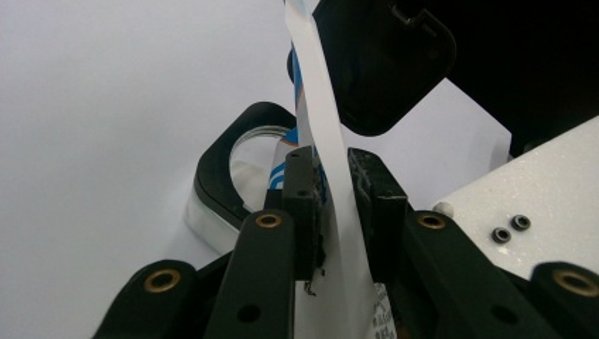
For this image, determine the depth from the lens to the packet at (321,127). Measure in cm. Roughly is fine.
10 centimetres

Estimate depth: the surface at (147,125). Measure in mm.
234 millimetres

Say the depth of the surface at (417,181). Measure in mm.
324 millimetres

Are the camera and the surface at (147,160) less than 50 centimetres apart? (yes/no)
yes

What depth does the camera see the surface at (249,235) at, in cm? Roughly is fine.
7 centimetres

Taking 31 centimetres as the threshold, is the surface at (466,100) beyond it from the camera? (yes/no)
yes

